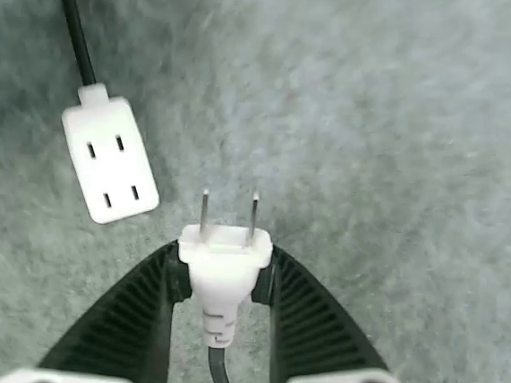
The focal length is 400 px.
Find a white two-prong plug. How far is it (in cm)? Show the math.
Location: (225, 256)
Endpoints: (190, 276), (271, 252)
Apparent span = √((271 − 190)² + (276 − 252)²) = 84 px
Actual span ≈ 2.4 cm
Depth = focal length × actual span / apparent span = 400 × 2.4 / 84 = 11.4 cm
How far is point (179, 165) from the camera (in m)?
0.198
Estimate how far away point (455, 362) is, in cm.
25.6
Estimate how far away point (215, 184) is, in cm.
20.3
